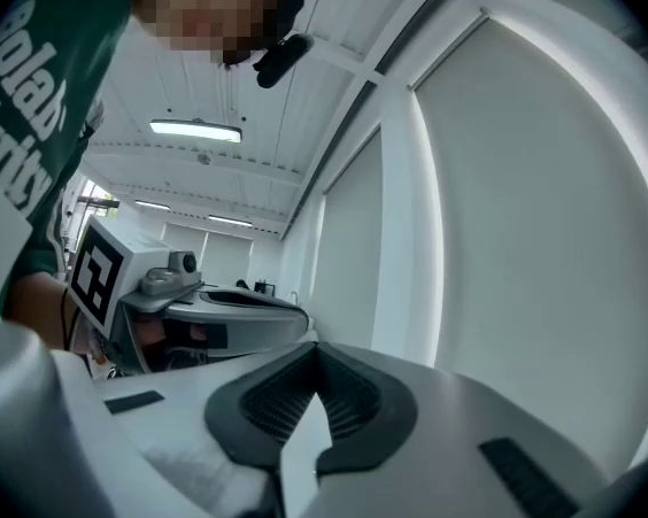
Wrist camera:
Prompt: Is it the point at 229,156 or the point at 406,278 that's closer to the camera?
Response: The point at 406,278

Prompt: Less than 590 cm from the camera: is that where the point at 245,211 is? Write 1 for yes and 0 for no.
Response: 1

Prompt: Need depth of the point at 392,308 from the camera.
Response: Approximately 64.2 cm

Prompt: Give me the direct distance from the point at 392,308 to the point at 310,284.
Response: Approximately 164.1 cm

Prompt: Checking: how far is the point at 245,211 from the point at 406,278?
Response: Approximately 382.8 cm

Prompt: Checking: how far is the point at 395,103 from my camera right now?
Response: Approximately 78.0 cm

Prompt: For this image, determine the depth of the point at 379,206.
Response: Approximately 112.9 cm

